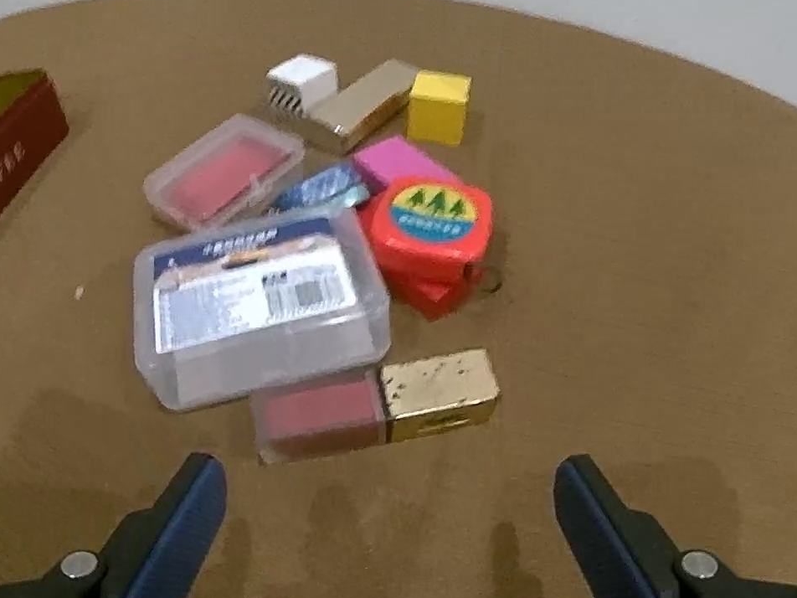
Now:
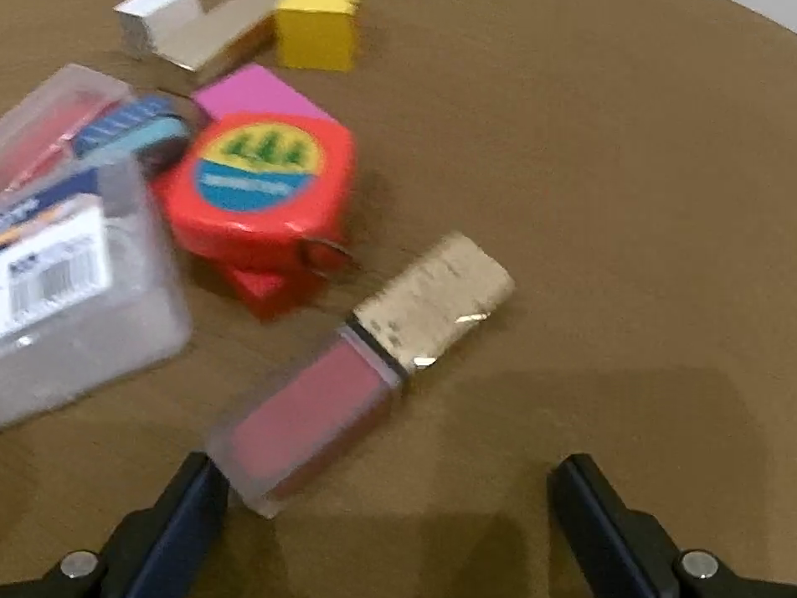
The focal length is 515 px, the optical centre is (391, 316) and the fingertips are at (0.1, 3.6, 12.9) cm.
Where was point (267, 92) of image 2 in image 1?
[413, 159]
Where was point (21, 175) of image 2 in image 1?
[217, 204]
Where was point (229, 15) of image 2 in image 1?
[364, 92]
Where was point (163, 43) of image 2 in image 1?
[314, 109]
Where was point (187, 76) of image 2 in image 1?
[341, 140]
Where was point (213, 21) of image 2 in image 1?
[351, 95]
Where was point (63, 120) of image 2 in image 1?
[241, 162]
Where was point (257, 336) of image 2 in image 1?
[424, 329]
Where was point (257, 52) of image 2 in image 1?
[385, 123]
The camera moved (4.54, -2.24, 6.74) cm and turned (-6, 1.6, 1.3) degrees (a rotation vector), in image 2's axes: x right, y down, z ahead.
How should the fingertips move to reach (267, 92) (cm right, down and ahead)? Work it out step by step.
Match in image 1: (413, 159)
Lens distortion: too large to triangulate
Depth ~ 16.4 cm
Right of the camera ~ -4.3 cm
Down from the camera ~ -7.8 cm
Offset = (right, down, depth) - fingertips = (-4.3, -7.8, 16.4) - (0.1, 3.6, 12.9) = (-4.4, -11.4, 3.5) cm
Between the fingers? no
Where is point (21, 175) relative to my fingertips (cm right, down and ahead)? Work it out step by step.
Match in image 1: (217, 204)
Lens distortion: too large to triangulate
Depth ~ 15.0 cm
Right of the camera ~ -13.8 cm
Down from the camera ~ -5.2 cm
Offset = (right, down, depth) - fingertips = (-13.8, -5.2, 15.0) - (0.1, 3.6, 12.9) = (-13.9, -8.8, 2.1) cm
Between the fingers? no
